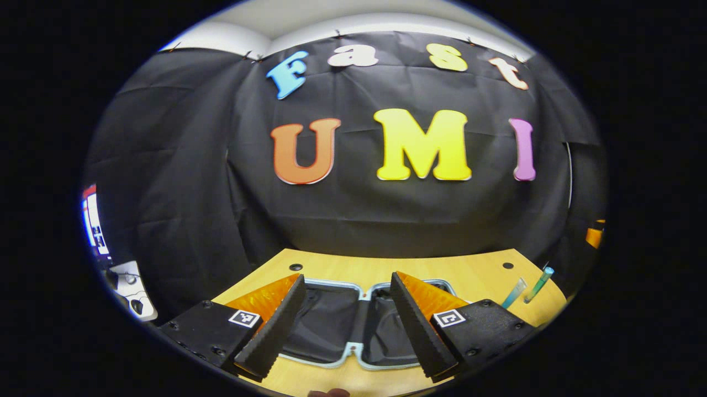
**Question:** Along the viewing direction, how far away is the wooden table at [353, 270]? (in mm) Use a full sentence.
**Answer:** The wooden table at [353, 270] appears at a camera distance of 564 mm.

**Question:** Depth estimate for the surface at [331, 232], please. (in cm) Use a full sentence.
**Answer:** The surface at [331, 232] has a depth from the camera of 66.3 cm.

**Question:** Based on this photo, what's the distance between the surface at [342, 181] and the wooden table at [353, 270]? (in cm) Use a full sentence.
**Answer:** The vector from the surface at [342, 181] to the wooden table at [353, 270] has a length of 36.0 cm.

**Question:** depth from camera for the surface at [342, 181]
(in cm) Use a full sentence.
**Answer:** The surface at [342, 181] is at a depth of 62.1 cm.

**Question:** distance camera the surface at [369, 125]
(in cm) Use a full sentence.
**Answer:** The distance from the camera to the surface at [369, 125] is 57.1 cm.

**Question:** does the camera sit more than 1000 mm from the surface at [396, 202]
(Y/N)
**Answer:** N

